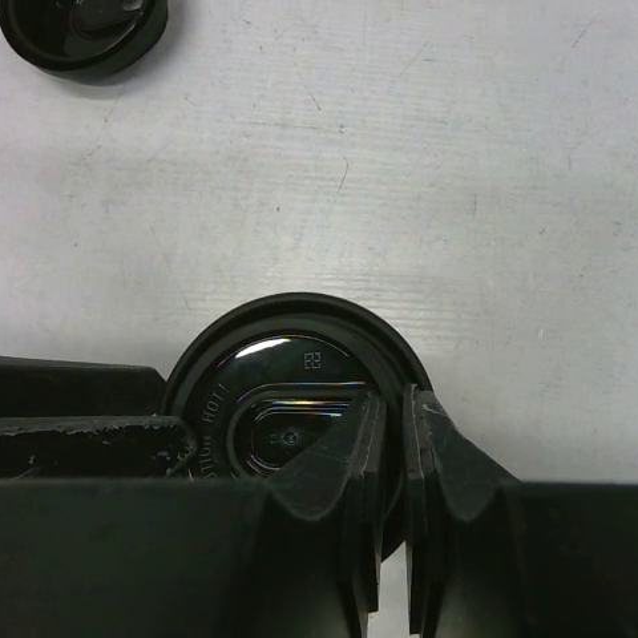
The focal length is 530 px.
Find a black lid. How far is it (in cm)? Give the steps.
Pixel: (88, 40)
Opposite edges: (7, 40), (157, 40)
Apparent span = 157 − 7 = 150 px
Physical span ≈ 7.5 cm
Distance = focal length × physical span / apparent span = 530 × 7.5 / 150 = 26.5 cm
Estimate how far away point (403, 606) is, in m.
0.235
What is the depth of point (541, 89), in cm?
27.0
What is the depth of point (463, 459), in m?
0.093
